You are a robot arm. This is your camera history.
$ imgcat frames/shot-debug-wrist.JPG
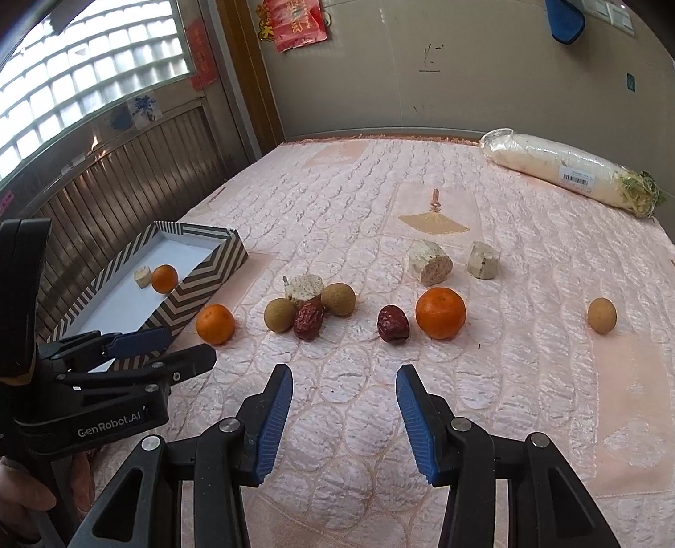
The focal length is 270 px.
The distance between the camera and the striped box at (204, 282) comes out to 0.238 metres.
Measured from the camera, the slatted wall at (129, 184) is 0.438 metres away.
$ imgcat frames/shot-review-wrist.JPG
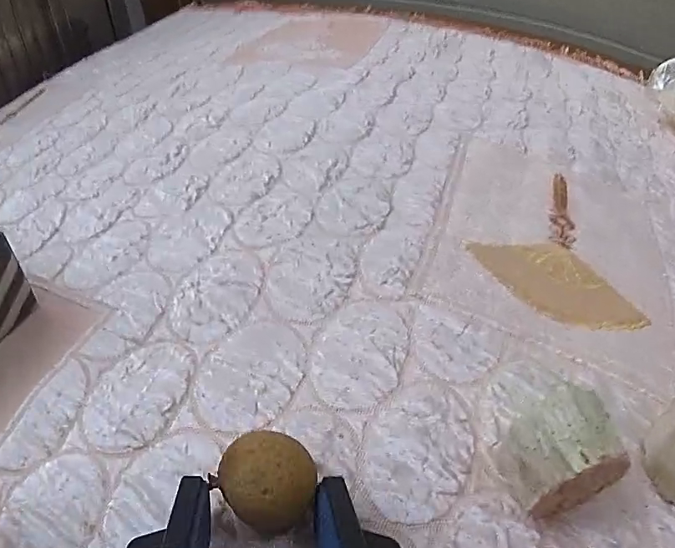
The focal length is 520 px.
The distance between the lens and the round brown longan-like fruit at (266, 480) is 0.104 metres.
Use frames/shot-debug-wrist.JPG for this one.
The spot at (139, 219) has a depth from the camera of 0.479 metres.
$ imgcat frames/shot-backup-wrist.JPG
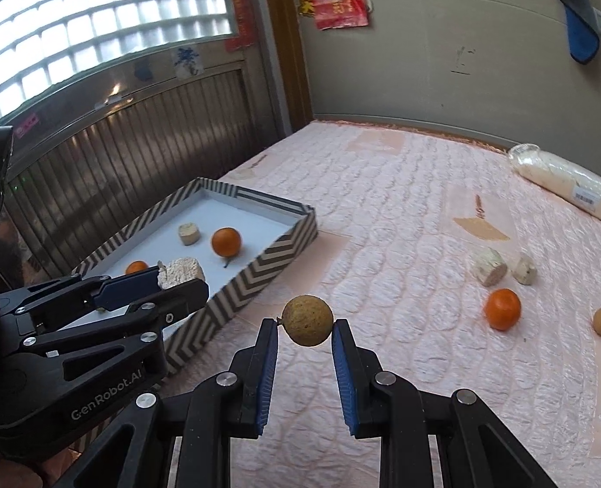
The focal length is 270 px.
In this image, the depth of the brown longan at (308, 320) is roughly 0.111 metres.
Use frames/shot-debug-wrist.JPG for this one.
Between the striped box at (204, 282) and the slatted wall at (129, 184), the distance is 0.430 metres.
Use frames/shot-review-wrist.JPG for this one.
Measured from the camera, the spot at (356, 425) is 0.140 metres away.
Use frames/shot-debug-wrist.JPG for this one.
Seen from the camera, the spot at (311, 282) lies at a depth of 0.216 metres.
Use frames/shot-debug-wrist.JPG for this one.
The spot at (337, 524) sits 0.097 metres from the camera.
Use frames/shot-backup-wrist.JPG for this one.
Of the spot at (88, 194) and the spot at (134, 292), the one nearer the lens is the spot at (134, 292).
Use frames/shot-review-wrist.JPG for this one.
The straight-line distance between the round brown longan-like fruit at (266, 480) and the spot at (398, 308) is 0.085 metres.
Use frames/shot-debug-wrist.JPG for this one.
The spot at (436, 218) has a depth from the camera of 0.281 metres.
